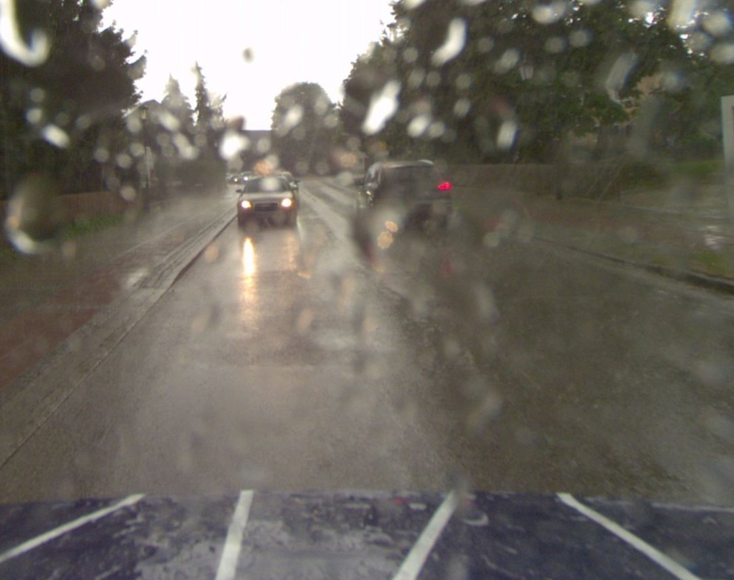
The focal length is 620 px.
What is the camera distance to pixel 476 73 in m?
23.3

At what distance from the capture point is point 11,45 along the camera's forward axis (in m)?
12.5

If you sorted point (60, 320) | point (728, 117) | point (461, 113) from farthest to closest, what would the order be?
point (461, 113), point (728, 117), point (60, 320)

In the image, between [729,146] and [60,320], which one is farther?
[729,146]

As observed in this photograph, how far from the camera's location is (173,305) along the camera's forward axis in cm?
769

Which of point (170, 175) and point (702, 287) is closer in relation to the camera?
point (702, 287)

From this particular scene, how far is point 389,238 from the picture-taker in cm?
1391

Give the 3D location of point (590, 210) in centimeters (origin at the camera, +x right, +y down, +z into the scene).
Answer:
(590, -232, 1858)

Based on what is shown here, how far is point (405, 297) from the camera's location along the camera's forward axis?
8.20 m

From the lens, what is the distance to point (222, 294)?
842 centimetres

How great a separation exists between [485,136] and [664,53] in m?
7.70

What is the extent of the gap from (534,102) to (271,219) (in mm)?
11788

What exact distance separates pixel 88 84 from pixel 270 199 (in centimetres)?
618

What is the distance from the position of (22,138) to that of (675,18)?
21.7 m

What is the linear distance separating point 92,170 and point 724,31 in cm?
2055

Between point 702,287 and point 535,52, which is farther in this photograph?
point 535,52

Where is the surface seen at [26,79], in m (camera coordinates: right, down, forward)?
(-8.13, -4.90, 12.97)

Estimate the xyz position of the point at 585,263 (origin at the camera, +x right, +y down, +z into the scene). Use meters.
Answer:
(3.26, -0.51, 10.68)

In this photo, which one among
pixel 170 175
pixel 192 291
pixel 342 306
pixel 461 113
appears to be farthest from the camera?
pixel 170 175

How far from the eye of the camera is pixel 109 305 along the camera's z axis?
295 inches

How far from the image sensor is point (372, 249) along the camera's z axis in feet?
40.9

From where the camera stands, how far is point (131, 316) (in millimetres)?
7018

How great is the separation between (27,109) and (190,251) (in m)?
5.76
